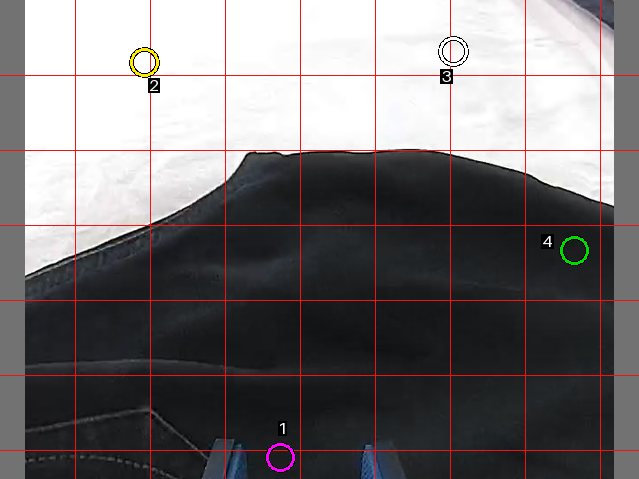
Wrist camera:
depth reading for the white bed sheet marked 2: 33.0 centimeters
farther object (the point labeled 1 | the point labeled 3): the point labeled 3
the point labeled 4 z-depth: 29.1 centimeters
